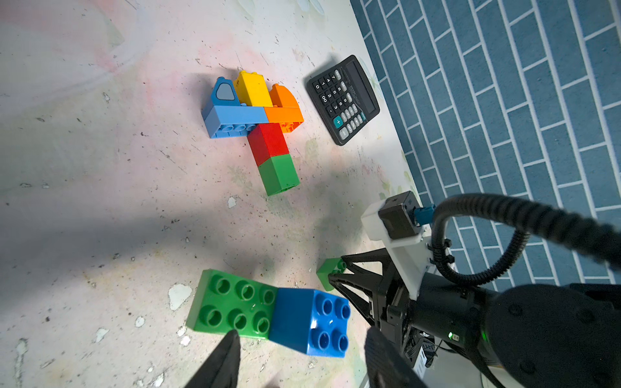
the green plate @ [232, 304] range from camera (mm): 130
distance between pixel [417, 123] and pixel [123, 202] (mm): 683
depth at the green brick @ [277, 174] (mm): 257
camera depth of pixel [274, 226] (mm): 277
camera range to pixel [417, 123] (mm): 618
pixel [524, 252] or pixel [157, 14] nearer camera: pixel [157, 14]
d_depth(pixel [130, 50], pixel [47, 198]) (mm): 54
